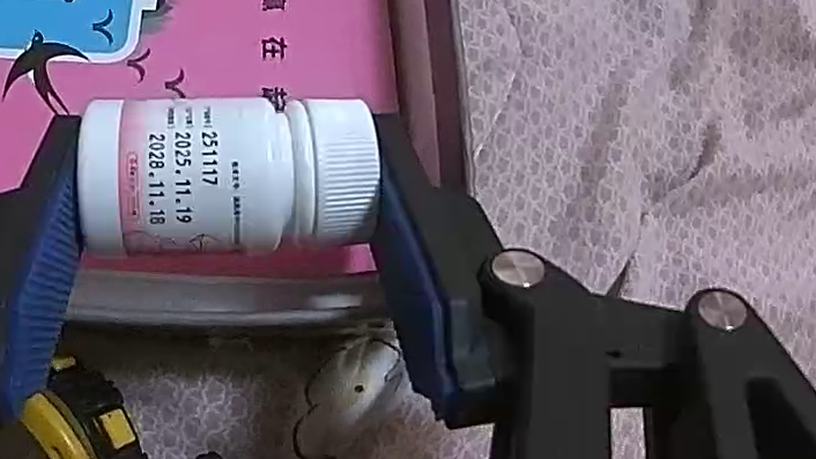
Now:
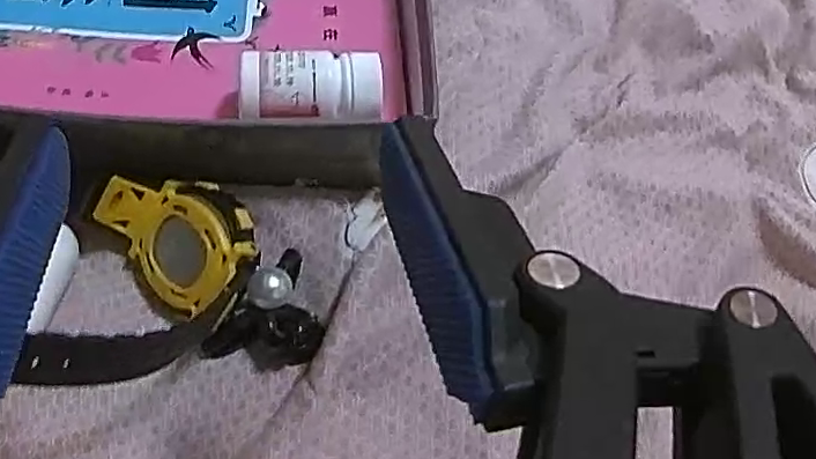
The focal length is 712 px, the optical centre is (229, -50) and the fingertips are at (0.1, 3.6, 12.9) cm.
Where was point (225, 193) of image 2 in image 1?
[88, 373]
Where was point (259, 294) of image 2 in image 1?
out of view
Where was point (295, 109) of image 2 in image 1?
[203, 256]
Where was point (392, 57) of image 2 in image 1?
[379, 81]
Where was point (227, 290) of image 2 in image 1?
out of view
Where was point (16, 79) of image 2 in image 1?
out of view
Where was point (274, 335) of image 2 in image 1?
out of view
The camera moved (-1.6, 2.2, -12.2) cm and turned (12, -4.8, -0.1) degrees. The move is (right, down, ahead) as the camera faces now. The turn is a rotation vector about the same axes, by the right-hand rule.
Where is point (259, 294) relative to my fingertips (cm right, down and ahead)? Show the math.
Same point in image 1: out of view, so can't triangulate
Depth ≈ 19.3 cm
Right of the camera ≈ 0.9 cm
Down from the camera ≈ 10.2 cm
Offset = (right, down, depth) - fingertips = (0.9, 10.2, 19.3) - (0.1, 3.6, 12.9) = (0.8, 6.6, 6.4) cm
Between the fingers? no
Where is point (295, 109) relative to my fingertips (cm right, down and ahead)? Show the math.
Same point in image 1: (203, 256)
Lens distortion: noticeable, but triangulation still works here
With the camera's turn undone = (203, 256) rotated by (-12, 4.8, 0.1) degrees = (263, 454)
Parallax in y = 454 - 109 = 345 px
Pixels from centre = 454 - (-50) = 504 px
Depth = (focal length × move down - pixels from centre × move ahead) / parallax = (712 × 2.2 - 504 × (-12.2)) / 345 = (1566.4 - (-6148.8)) / 345 = 7715.2 / 345 = 22.4 cm
Right of the camera = (x - centre x) × depth / focal length = (295 - 229) × 22.4 / 712 = 2.1 cm
Down from the camera = (y - centre y) × depth / focal length = (109 - (-50)) × 22.4 / 712 = 5.0 cm
Offset = (right, down, depth) - fingertips = (2.1, 5.0, 22.4) - (0.1, 3.6, 12.9) = (2.0, 1.4, 9.5) cm
Between the fingers? no
